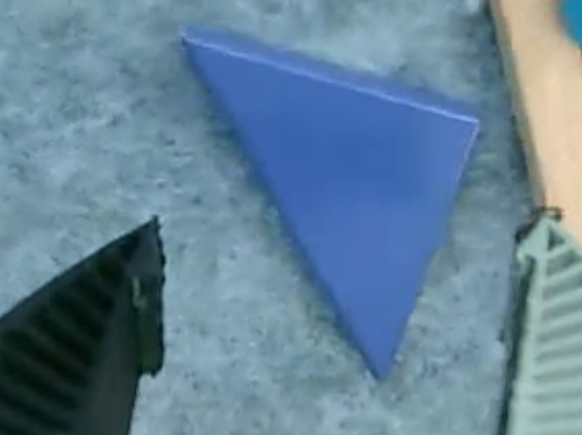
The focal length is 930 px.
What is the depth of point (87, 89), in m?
0.15
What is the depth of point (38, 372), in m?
0.10
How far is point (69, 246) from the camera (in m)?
0.16
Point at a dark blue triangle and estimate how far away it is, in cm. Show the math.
Position in the image: (349, 161)
Edges: (277, 206), (459, 101)
Span in the image = √((459 - 277)² + (206 - 101)²) = 210 px
Real span ≈ 3.3 cm
Depth = focal length × real span / span in the image = 930 × 3.3 / 210 = 14.6 cm
